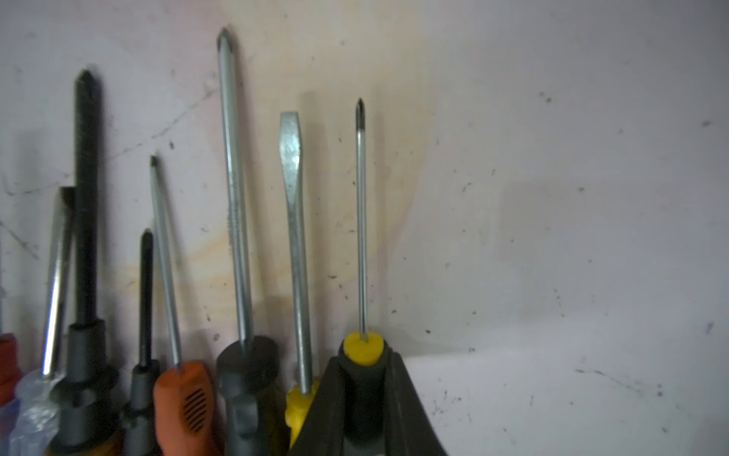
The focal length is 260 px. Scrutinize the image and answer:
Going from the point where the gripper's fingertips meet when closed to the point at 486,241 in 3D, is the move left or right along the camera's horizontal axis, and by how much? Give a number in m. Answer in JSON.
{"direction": "right", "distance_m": 0.045}

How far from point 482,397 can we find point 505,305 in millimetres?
39

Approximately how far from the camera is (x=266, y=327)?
10.0cm

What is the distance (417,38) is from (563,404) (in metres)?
0.142

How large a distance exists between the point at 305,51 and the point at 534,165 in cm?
8.4

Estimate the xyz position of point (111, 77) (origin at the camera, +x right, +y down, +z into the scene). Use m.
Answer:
(-0.082, -0.045, 0.084)

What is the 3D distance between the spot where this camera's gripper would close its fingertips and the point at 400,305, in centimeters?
2.6

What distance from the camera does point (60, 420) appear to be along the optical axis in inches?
3.40

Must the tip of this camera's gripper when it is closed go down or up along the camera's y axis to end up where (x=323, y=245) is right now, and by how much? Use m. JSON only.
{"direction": "up", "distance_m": 0.044}

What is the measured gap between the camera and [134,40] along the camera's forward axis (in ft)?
0.269

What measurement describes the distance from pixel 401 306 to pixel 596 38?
10.5 cm

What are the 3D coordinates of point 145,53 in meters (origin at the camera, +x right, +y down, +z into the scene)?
(-0.070, -0.052, 0.082)

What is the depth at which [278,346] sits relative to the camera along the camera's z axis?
101 millimetres

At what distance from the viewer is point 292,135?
0.264 ft

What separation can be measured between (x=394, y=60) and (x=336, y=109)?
0.078 feet

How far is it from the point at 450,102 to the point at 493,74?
16 millimetres

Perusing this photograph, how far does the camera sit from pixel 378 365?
8.3 cm

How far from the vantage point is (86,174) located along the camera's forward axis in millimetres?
84

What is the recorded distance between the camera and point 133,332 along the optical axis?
10.0 cm

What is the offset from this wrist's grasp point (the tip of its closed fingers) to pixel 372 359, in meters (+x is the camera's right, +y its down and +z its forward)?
(0.003, -0.009, -0.012)

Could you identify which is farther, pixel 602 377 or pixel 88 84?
pixel 602 377

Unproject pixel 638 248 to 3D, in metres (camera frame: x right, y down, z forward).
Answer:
(0.101, 0.008, 0.093)

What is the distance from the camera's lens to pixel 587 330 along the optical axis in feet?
0.324
